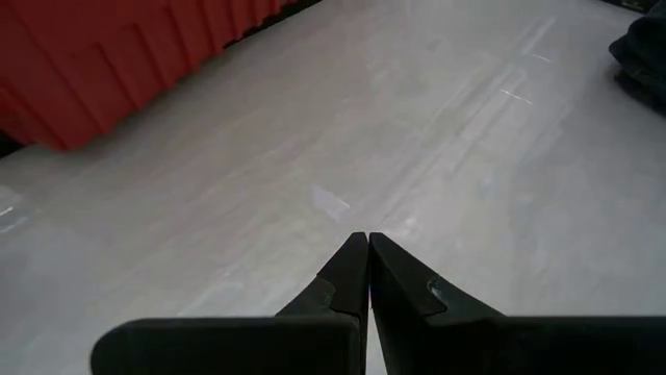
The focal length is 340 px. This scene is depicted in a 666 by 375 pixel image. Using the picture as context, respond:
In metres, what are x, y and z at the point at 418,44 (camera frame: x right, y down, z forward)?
(0.098, -0.172, 0.395)

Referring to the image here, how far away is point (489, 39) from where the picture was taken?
0.41 metres

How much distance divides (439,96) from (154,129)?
274mm

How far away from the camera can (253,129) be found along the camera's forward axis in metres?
0.30

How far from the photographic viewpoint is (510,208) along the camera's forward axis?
0.844 feet

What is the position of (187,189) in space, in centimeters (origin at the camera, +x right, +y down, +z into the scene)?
(-11.7, -0.1, 26.5)

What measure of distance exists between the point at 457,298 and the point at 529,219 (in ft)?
0.74

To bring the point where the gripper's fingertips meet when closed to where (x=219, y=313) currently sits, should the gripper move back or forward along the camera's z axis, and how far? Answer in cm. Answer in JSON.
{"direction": "forward", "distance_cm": 9.9}

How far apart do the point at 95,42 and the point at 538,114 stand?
14.62 inches

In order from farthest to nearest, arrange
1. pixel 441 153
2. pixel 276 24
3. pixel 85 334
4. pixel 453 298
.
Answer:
pixel 276 24, pixel 441 153, pixel 85 334, pixel 453 298

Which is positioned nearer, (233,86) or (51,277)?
(51,277)

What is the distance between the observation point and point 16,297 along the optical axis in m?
0.21

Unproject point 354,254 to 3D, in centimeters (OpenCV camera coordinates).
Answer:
(0.5, 1.7, 8.7)

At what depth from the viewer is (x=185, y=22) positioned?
10.61 inches

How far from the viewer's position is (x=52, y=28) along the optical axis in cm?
19.8

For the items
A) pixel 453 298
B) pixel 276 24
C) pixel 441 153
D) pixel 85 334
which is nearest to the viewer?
pixel 453 298

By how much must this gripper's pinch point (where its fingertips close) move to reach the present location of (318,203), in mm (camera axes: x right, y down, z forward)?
(-23, -9, 149)

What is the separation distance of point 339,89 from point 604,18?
389 mm

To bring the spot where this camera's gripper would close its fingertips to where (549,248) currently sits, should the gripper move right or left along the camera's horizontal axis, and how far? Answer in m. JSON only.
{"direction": "right", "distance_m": 0.142}

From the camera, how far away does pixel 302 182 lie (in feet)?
0.89

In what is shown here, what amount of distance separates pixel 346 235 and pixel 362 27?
11.54 inches

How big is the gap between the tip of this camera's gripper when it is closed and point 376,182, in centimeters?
16.5

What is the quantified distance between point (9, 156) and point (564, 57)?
563mm

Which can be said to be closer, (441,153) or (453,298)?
(453,298)

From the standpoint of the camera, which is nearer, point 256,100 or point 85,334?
point 85,334

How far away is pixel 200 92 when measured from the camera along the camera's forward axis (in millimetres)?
335

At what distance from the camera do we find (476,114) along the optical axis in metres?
0.32
